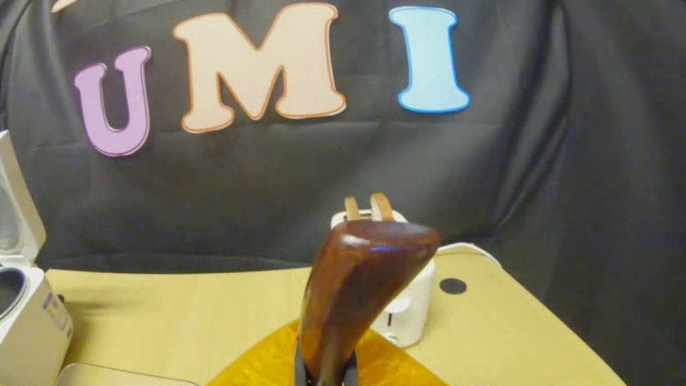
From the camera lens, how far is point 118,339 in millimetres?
330

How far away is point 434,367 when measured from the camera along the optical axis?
0.33m

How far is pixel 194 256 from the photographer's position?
69.9cm

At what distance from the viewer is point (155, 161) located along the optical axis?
60.4 centimetres

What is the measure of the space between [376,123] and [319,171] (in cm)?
18.1

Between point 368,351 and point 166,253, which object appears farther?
point 166,253

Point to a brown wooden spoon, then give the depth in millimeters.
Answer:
(359, 278), 71 millimeters

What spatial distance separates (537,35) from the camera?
0.58 m

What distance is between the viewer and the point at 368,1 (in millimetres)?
556

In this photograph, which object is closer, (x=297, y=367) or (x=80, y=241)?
(x=297, y=367)

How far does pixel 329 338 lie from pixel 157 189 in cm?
71.6

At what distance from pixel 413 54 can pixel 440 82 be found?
99mm

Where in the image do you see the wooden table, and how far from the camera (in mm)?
(202, 314), 435 mm

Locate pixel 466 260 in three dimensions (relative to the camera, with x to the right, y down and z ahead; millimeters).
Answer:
(275, 168, 592)

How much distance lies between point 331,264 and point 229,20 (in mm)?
694

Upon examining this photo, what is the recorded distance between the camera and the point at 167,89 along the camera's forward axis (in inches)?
21.63

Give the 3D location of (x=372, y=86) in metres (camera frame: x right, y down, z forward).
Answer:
(0.069, -0.272, 0.620)

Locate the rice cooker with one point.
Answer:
(10, 332)

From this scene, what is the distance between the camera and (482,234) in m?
0.73

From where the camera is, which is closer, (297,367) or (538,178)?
(297,367)
